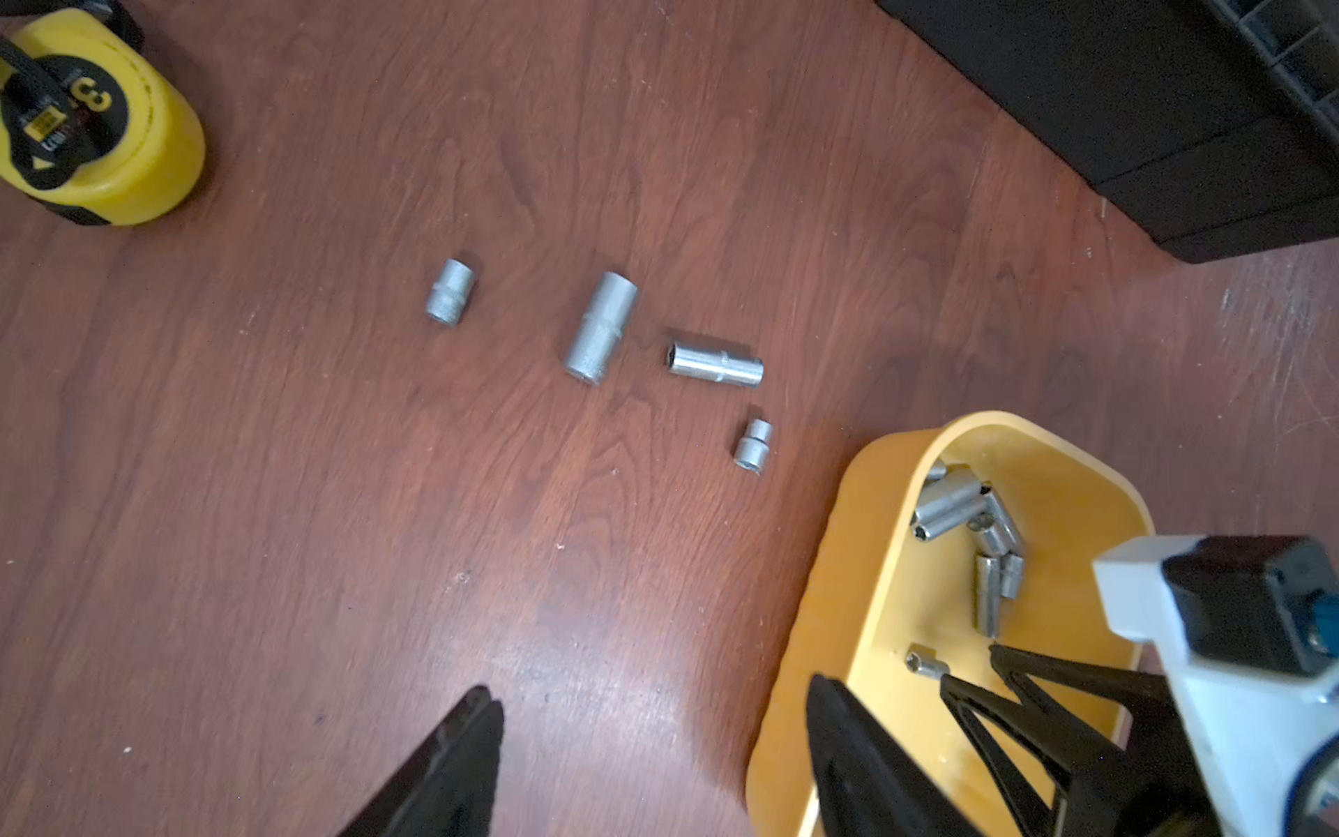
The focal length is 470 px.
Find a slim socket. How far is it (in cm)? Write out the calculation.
Pixel: (708, 364)
Opposite edges: (667, 356), (763, 375)
Apparent size = √((763 − 667)² + (375 − 356)²) = 98 px
True size ≈ 5.1 cm
Distance from the camera = focal length × true size / apparent size = 470 × 5.1 / 98 = 24.5 cm
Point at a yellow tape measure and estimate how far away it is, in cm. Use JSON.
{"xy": [114, 146], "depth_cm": 15.5}
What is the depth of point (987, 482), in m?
0.286
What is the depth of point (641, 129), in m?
0.232
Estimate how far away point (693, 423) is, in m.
0.242
